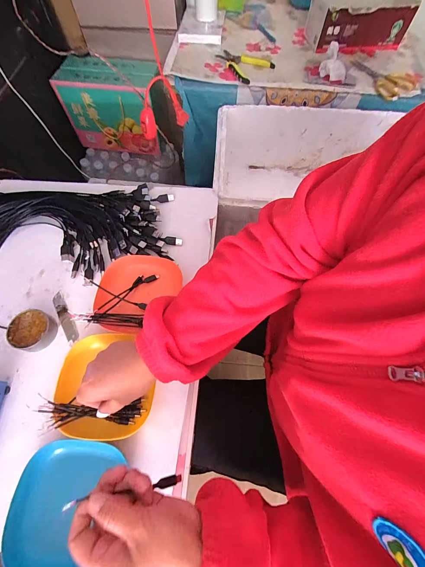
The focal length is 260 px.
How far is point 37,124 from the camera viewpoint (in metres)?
0.745

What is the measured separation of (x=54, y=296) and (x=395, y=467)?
0.503m

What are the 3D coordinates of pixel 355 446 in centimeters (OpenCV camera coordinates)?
(11.7, 13.4, 21.1)

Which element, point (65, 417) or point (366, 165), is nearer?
point (366, 165)

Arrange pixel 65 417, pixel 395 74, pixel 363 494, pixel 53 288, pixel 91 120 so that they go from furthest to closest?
pixel 91 120
pixel 395 74
pixel 53 288
pixel 65 417
pixel 363 494

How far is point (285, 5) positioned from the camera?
2.800 ft

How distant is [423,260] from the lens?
0.579ft

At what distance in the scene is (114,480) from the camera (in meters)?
0.260

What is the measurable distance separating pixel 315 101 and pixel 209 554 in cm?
89.8

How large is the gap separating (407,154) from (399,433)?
199mm

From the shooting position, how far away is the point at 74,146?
3.094ft

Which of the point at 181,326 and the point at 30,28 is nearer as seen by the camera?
the point at 181,326

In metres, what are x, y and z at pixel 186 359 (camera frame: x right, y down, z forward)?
(-0.031, 0.092, 0.310)

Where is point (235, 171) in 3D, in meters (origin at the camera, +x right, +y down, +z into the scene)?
(0.077, -0.372, 0.854)

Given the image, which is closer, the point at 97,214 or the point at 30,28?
the point at 97,214

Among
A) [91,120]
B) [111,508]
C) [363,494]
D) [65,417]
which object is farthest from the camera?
[91,120]

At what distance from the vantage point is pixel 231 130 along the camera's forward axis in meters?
0.748

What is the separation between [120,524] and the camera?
0.730 ft

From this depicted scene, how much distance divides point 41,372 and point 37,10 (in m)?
0.961

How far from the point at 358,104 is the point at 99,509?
3.090ft

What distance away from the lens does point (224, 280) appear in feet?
1.065

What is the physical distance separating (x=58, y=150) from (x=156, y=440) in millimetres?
896

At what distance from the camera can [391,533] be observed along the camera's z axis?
0.179m
